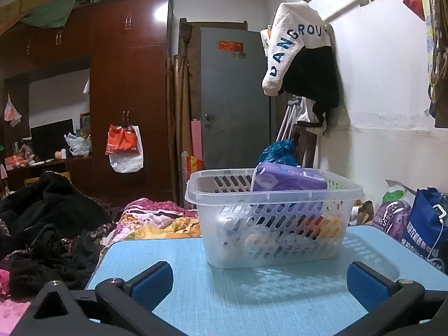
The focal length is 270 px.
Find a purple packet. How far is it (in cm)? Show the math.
Pixel: (288, 179)
Edge pixels: (253, 176), (323, 176)
Apparent size = 323 - 253 = 70 px
True size: about 11.6 cm
Distance = focal length * true size / apparent size = 270 * 11.6 / 70 = 44.7 cm
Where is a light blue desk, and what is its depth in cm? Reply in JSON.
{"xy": [187, 293], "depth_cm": 35.9}
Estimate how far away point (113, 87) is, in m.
2.097
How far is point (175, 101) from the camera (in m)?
2.542
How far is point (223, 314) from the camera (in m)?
0.323
